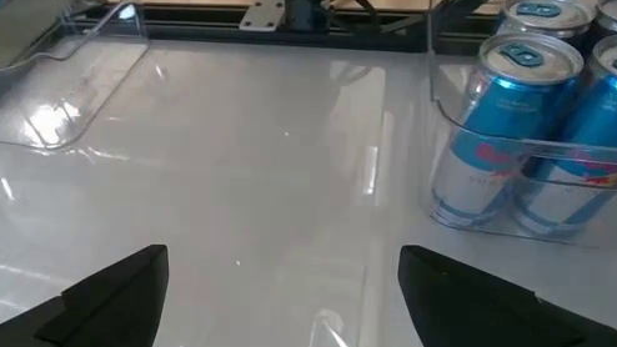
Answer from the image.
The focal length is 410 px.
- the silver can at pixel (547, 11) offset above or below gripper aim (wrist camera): Up by 0.08m
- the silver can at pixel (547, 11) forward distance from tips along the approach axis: 0.19m
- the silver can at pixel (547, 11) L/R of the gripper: Right
